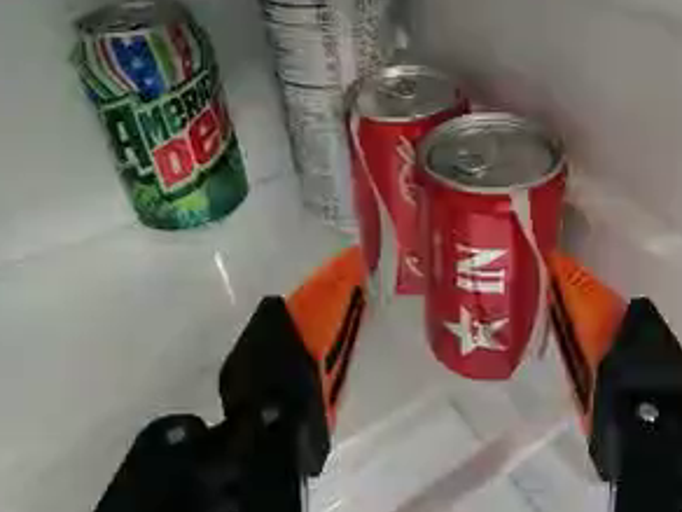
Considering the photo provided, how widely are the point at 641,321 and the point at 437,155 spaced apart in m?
0.095

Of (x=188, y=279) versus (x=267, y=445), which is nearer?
(x=267, y=445)

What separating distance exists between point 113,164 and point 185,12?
0.108 metres

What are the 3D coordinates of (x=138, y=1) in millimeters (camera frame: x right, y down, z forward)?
(-109, -140, 317)

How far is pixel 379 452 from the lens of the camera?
1.426ft

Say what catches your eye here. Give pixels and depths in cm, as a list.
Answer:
- green soda can [166, 127]: 30.7 cm
- silver can [314, 85]: 27.1 cm

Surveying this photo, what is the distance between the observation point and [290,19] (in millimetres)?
254

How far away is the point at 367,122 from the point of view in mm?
233

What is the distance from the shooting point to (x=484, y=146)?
0.200 m

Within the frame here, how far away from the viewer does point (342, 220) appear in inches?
12.99

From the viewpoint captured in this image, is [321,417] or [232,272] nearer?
[321,417]

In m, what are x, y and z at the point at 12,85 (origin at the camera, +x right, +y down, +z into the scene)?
(-0.169, -0.091, 0.322)

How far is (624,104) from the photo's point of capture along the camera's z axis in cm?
17.4

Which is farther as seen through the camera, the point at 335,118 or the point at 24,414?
the point at 24,414

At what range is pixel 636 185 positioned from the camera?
18.6 cm

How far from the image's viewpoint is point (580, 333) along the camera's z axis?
0.481ft

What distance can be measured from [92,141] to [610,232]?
0.962 feet

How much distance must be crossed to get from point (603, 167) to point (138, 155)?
0.238m
